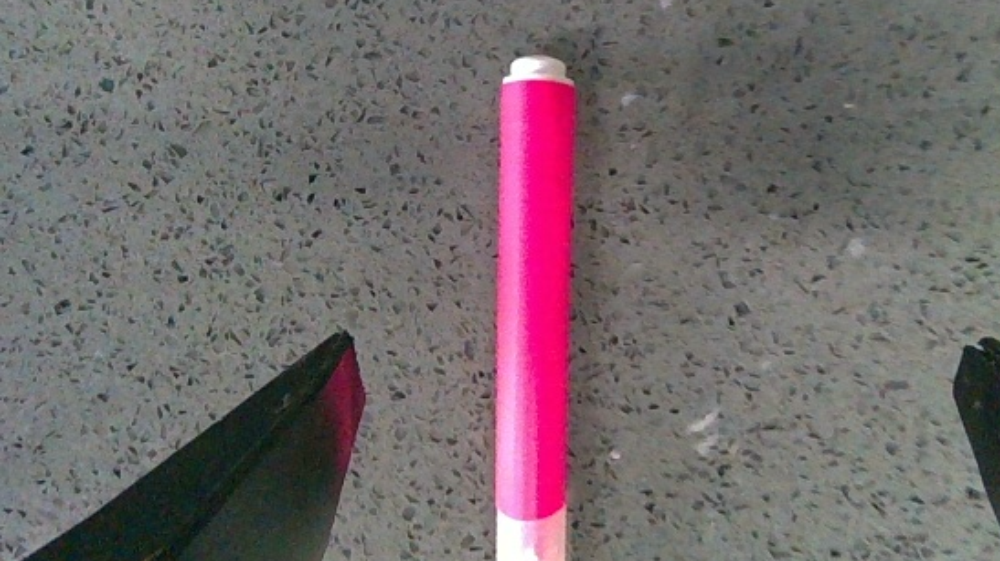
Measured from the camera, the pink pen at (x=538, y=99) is 149 millimeters away.
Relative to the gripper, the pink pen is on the left.
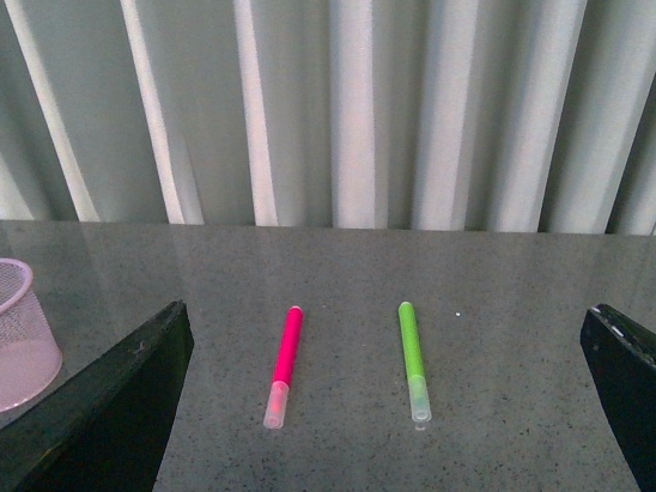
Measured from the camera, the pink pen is 421 millimeters away.
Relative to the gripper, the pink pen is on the left.
